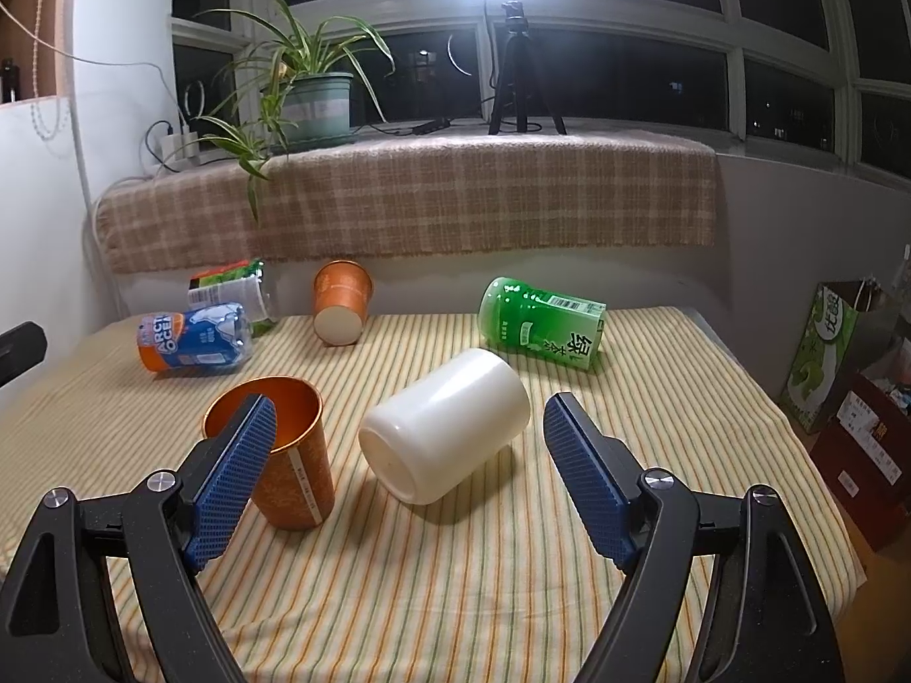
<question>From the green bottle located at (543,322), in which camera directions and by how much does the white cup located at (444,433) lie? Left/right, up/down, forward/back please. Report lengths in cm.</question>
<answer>10 left; 5 down; 13 back</answer>
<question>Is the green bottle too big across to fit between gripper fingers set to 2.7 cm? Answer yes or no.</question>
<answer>Yes.</answer>
